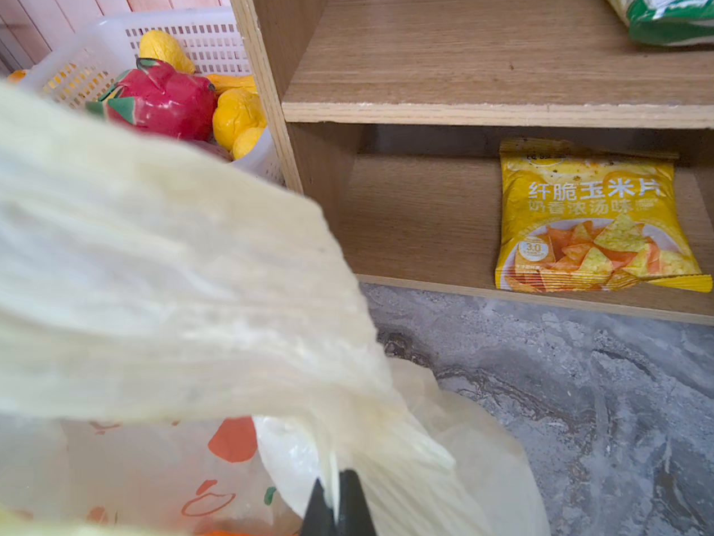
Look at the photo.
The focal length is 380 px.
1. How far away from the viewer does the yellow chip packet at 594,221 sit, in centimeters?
Approximately 30.4cm.
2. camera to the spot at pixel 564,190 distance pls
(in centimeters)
The camera is 32.5cm from the spot at pixel 564,190.
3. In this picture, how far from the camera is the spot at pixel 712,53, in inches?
I'd estimate 7.4in.
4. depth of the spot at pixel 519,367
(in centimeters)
Maybe 29.2cm.
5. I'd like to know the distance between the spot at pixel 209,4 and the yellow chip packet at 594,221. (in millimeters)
Straight line: 510mm.
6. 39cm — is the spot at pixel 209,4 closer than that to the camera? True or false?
False
